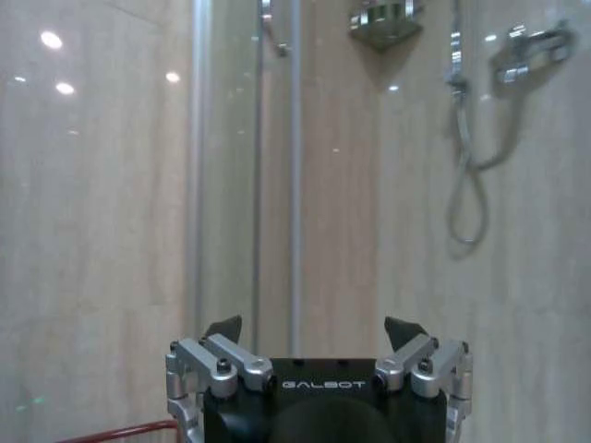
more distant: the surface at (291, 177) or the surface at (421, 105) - the surface at (421, 105)
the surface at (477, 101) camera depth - 108 centimeters
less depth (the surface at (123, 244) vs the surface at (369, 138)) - the surface at (123, 244)
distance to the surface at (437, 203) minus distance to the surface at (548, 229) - 28 centimeters
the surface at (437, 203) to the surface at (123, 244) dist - 110 centimeters
